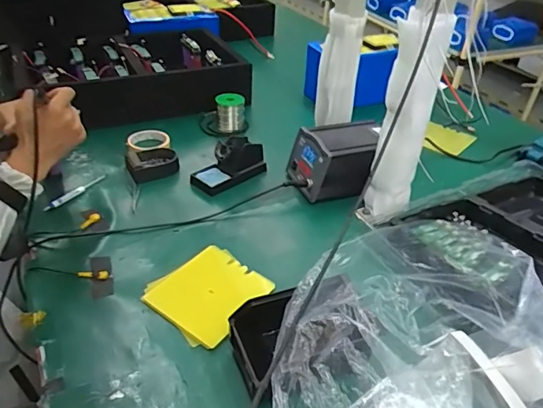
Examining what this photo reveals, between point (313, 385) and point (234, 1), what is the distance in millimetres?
1476

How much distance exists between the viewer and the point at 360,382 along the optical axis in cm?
49.9

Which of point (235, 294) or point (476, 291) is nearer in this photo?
point (476, 291)

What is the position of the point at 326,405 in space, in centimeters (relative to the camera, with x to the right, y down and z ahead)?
(6.0, 21.8, 49.5)

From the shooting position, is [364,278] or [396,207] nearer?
[364,278]

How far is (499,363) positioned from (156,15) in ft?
4.051

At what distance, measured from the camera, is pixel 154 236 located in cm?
75.8

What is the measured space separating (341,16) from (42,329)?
699mm

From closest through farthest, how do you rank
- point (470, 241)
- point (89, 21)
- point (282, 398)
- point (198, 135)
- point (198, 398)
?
point (282, 398)
point (198, 398)
point (470, 241)
point (198, 135)
point (89, 21)

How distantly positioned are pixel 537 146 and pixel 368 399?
0.788 meters

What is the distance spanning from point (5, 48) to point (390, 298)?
41.59 inches

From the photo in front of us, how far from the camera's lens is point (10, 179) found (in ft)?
2.092

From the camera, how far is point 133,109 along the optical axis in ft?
3.860

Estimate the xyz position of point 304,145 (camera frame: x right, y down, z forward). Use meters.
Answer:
(0.063, -0.113, 0.880)

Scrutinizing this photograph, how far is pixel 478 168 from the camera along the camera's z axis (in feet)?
3.340

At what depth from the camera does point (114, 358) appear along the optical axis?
56.9 cm

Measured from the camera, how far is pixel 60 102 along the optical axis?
669mm

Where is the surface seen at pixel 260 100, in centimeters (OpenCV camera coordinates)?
(-3.0, -29.0, 127.6)

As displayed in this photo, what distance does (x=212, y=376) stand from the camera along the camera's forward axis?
1.848 feet

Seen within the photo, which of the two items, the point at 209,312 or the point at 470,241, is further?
the point at 470,241

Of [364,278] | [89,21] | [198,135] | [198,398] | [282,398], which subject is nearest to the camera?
[282,398]

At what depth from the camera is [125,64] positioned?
1.094m

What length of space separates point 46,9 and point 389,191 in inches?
39.69
